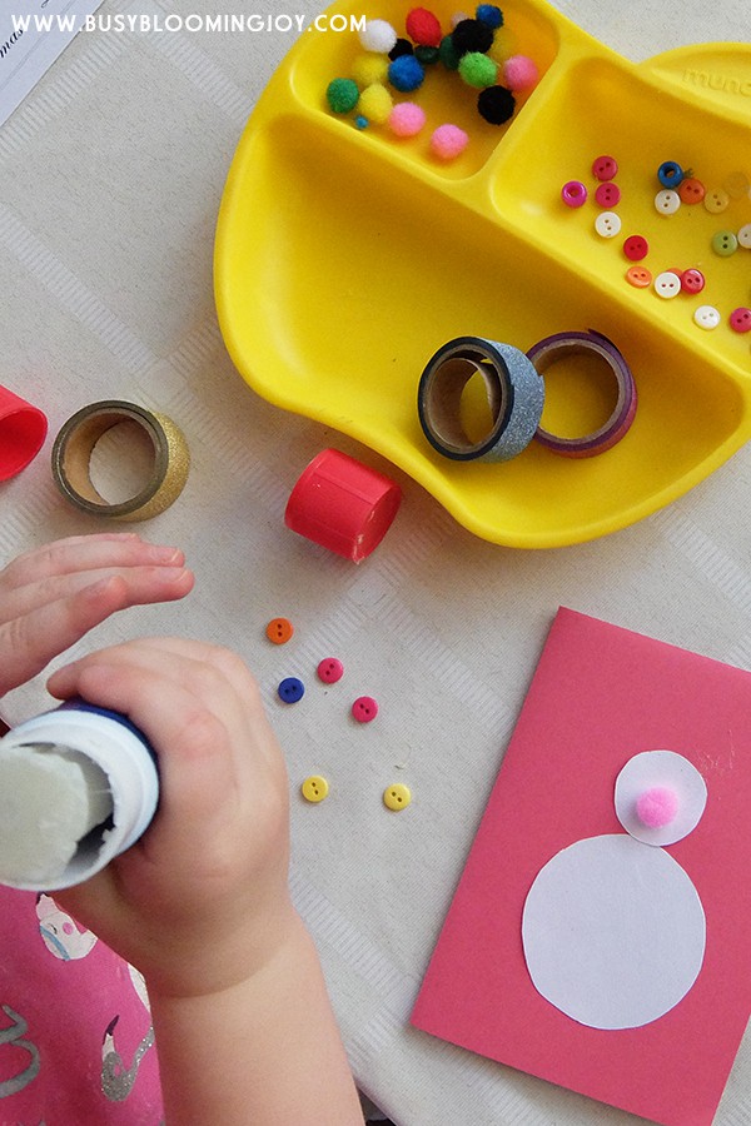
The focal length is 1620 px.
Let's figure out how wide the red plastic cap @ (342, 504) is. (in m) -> 0.031 metres.
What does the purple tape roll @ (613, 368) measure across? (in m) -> 0.041 metres.
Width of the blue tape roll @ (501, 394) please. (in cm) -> 4.1 centimetres.
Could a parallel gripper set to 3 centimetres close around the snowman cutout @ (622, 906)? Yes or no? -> No.
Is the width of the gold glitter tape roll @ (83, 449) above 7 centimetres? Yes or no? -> No.
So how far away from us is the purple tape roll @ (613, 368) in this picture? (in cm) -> 54.1 centimetres.
